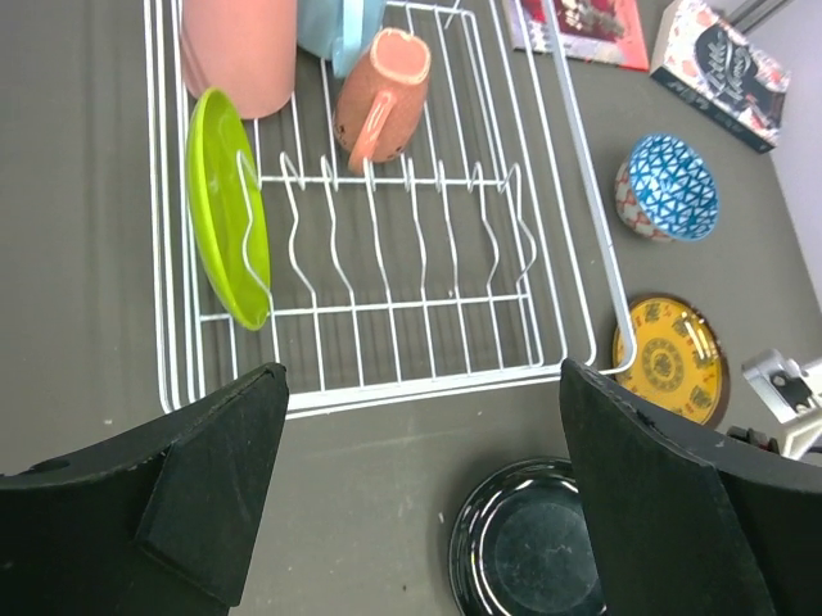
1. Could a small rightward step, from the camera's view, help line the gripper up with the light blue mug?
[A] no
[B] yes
A
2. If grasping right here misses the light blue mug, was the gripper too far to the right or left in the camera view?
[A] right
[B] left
A
